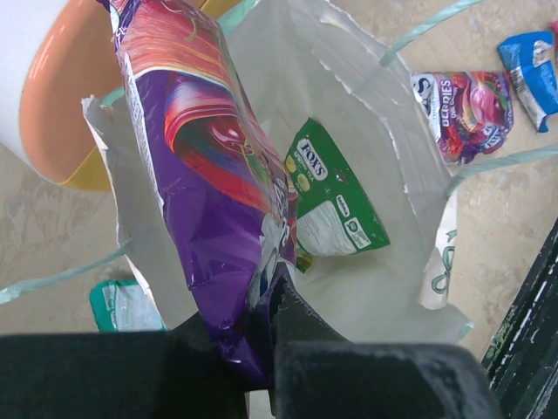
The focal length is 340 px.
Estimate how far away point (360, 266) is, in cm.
35.4
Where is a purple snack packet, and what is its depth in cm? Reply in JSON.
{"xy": [225, 191], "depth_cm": 8.4}
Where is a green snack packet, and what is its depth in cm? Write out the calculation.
Pixel: (337, 223)
Endpoints: (303, 125), (343, 254)
Apparent size = sqrt((343 - 303)**2 + (254 - 125)**2) = 135 px
Real size ~ 13.1 cm
Distance = focal length * real size / apparent size = 340 * 13.1 / 135 = 33.0 cm
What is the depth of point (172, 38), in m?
0.105
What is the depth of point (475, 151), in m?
0.382
